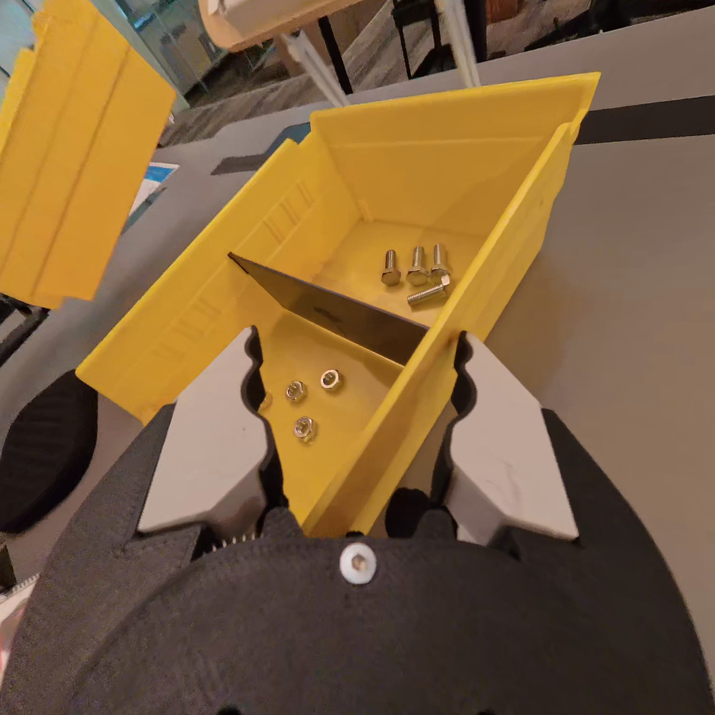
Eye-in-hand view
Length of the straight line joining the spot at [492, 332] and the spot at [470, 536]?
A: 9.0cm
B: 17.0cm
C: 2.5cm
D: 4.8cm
B
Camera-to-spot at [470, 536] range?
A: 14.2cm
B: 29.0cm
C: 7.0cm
C
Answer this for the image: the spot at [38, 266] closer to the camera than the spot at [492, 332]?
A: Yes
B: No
B
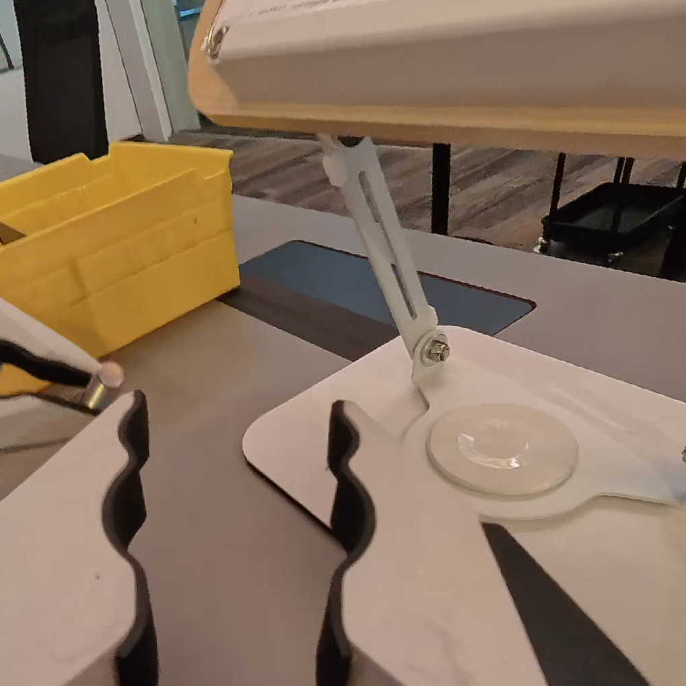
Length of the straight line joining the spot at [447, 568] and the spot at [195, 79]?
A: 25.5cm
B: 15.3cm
A
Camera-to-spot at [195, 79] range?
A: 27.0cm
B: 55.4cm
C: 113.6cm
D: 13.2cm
A
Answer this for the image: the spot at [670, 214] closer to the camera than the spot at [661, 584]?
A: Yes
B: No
B
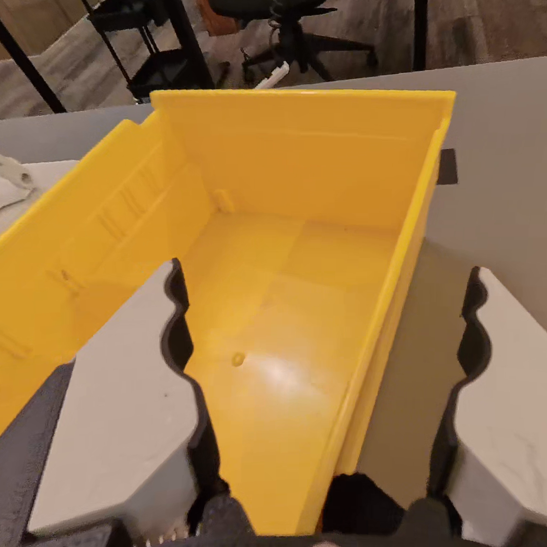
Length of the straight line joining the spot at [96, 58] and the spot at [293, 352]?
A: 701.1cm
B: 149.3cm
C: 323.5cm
C
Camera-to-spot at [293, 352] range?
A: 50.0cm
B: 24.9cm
B
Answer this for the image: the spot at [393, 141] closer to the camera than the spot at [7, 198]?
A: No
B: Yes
B
